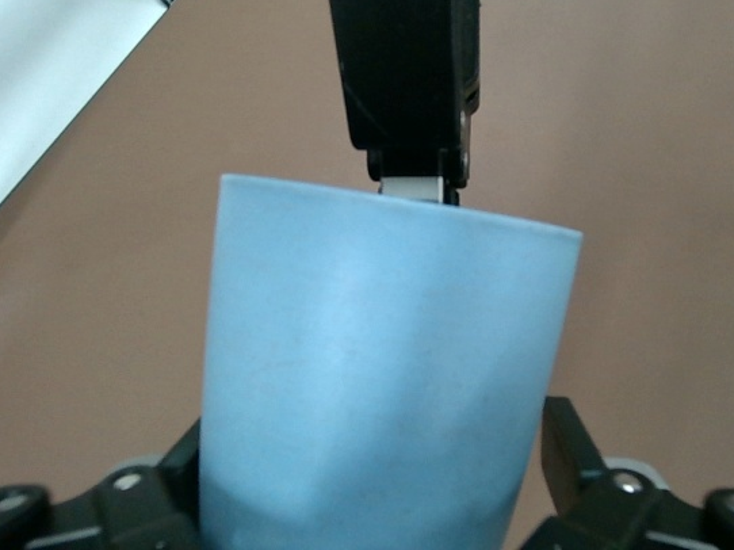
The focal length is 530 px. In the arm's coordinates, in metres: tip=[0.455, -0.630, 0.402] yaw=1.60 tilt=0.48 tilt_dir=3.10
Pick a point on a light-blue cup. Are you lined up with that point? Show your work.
Light-blue cup: at (385, 329)
Going straight down, the gripper lands at: (393, 429)
Error right in the image ~ 0.001 m
Error up in the image ~ 0.013 m
Image right, in the arm's axes = (cos(yaw), sin(yaw)) = (cos(1.60), sin(1.60)) = (-0.029, 1.000)
Image up, in the arm's axes = (-sin(yaw), cos(yaw)) = (-1.000, -0.029)
Move = error right * image right + error up * image up = 0.001 * (-0.029, 1.000) + 0.013 * (-1.000, -0.029) = (-0.013, 0.001) m
New position = tip + move = (0.455, -0.630) + (-0.013, 0.001) = (0.442, -0.629) m
Distance to move = sqrt((-0.013)**2 + 0.001**2) = 0.013 m
Lined up (within 0.02 m)? 0.013 < 0.02, so yes
